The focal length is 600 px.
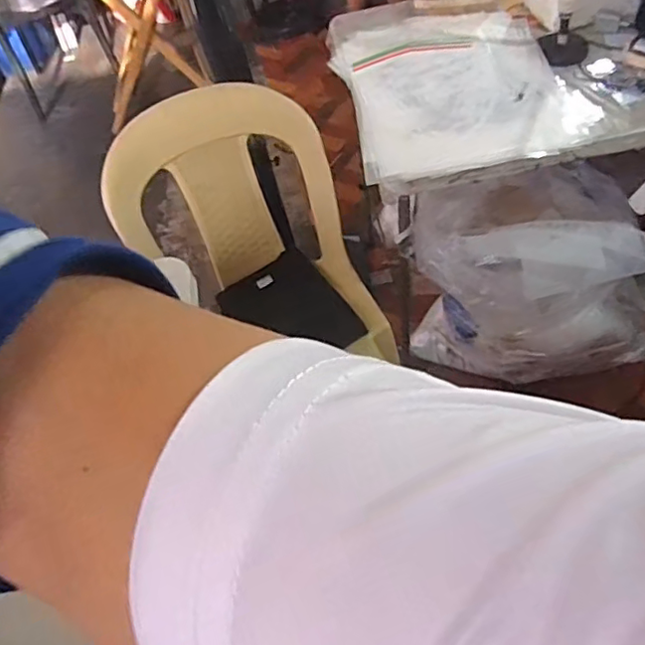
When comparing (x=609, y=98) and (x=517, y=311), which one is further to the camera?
(x=517, y=311)

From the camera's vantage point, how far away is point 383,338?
125.9cm

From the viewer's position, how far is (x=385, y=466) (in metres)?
0.116

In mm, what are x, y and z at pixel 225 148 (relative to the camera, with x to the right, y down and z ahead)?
(-200, -361, 1226)

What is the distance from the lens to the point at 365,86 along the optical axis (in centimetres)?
119.0

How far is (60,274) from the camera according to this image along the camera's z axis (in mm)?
134

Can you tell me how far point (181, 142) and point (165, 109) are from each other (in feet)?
0.225

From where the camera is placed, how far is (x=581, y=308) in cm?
130.7

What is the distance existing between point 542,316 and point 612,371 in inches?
15.42

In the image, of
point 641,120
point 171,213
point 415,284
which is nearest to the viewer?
point 641,120

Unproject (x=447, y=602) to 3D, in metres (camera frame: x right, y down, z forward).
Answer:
(0.022, 0.049, 0.108)

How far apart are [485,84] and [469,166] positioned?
23.3 centimetres

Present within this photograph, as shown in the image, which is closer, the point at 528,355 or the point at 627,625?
the point at 627,625

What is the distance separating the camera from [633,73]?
1.133m

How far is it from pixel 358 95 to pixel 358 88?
0.015m

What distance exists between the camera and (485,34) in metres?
1.271

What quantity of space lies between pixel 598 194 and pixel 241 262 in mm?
885

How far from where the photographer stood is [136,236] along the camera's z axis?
1.210m

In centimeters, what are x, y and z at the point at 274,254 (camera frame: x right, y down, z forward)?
(-10.6, -15.5, 134.5)

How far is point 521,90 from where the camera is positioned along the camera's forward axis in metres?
1.120

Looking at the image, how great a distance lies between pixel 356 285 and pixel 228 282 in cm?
29.0

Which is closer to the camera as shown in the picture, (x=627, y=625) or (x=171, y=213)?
(x=627, y=625)

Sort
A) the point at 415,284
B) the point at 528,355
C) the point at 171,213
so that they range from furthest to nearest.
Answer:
the point at 171,213 → the point at 415,284 → the point at 528,355
